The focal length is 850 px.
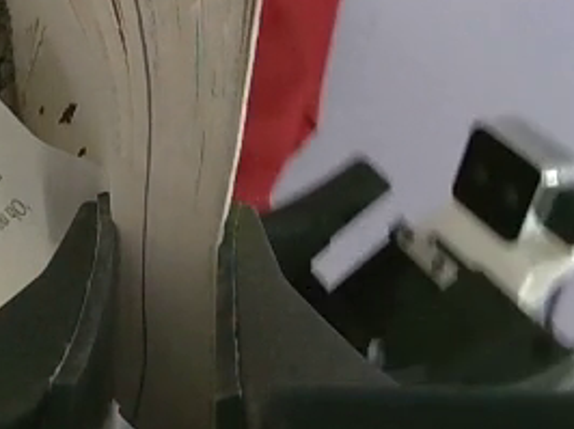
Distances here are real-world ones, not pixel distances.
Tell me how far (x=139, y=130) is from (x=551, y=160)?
262 millimetres

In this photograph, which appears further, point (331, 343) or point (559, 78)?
point (559, 78)

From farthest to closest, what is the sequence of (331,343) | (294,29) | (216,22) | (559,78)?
(559,78), (294,29), (216,22), (331,343)

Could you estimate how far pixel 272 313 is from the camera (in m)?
0.10

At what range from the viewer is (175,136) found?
0.405 feet

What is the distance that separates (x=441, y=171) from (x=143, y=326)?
0.77 metres

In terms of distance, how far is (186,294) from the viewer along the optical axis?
0.411 feet

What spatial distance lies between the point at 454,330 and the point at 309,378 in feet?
0.89

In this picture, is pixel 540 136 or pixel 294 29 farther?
pixel 294 29

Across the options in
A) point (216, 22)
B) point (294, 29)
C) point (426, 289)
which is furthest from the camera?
point (294, 29)

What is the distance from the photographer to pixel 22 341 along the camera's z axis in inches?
3.39

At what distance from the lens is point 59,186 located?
150mm

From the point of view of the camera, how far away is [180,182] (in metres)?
0.12

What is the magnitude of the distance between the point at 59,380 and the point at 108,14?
6.4 centimetres

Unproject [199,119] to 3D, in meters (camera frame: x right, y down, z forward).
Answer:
(-0.013, -0.014, 0.122)

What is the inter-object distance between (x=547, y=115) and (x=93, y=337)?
31.69 inches

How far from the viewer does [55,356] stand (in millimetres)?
82

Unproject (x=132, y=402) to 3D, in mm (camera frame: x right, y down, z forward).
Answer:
(-23, 28, 129)

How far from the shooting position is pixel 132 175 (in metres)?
0.13

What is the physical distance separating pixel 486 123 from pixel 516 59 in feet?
1.65

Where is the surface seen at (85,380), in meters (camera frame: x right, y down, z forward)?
(-0.019, 0.016, 0.080)

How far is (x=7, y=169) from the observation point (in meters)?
0.16

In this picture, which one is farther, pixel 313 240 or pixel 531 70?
pixel 531 70
